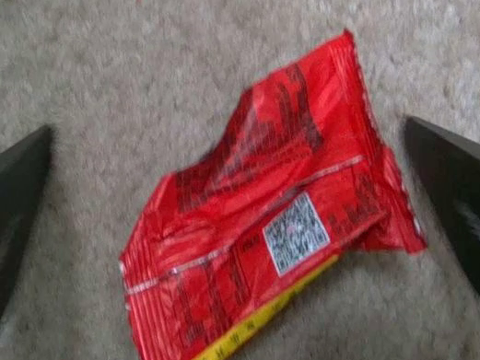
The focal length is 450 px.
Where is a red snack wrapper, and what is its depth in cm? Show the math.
Pixel: (265, 214)
Opposite edges: (125, 300), (382, 140)
Size in the image = sqrt((382 - 125)^2 + (300 - 140)^2) = 303 px
Real size: about 6.5 cm
Distance = focal length * real size / size in the image = 450 * 6.5 / 303 = 9.7 cm
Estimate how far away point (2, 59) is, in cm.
12.2
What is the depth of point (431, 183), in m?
0.11
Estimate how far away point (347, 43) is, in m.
0.12
